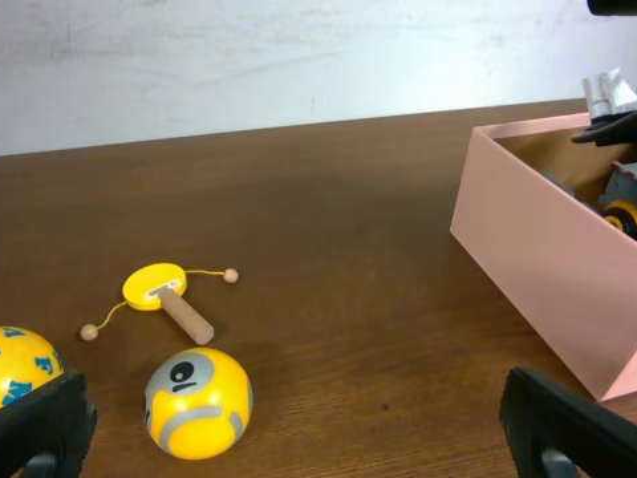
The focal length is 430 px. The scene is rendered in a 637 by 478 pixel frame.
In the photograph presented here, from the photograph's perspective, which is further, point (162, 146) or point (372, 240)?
point (162, 146)

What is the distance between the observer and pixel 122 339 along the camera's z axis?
0.306 m

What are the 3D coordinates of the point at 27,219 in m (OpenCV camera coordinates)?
(-0.299, -0.020, 0.428)

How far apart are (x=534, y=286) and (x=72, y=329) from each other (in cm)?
33.8

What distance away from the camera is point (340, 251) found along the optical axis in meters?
0.387

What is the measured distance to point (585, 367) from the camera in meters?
0.276

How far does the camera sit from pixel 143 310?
0.328 m

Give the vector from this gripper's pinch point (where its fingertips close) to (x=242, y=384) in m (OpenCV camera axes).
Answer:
(-0.036, 0.043, 0.132)

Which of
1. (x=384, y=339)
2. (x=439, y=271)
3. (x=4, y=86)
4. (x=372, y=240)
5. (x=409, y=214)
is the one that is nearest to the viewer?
(x=384, y=339)

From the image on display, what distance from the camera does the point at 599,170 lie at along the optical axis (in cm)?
39.9

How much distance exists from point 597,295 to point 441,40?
0.459 meters

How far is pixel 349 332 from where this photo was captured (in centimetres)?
31.3

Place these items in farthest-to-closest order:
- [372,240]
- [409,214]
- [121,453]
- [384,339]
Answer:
[409,214] → [372,240] → [384,339] → [121,453]

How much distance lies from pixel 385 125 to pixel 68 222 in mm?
420

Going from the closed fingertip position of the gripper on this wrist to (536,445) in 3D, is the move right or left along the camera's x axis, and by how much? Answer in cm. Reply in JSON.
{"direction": "right", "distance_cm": 4.7}

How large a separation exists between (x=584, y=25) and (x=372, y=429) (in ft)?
2.205

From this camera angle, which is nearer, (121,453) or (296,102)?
(121,453)

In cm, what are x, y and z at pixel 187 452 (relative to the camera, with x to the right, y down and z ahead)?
(-6.6, 10.7, 21.3)

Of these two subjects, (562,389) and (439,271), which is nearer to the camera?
(562,389)

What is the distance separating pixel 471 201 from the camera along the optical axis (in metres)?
0.364

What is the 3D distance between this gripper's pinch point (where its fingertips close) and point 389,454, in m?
0.176

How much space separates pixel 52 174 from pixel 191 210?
0.203m

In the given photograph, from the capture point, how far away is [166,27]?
1.669 ft

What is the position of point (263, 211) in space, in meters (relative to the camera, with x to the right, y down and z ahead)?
(-0.057, -0.028, 0.439)

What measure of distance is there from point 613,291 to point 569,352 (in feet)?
0.197

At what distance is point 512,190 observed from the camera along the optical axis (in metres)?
0.312

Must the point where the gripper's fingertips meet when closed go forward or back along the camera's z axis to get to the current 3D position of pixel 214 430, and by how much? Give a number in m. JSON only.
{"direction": "forward", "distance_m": 0.117}
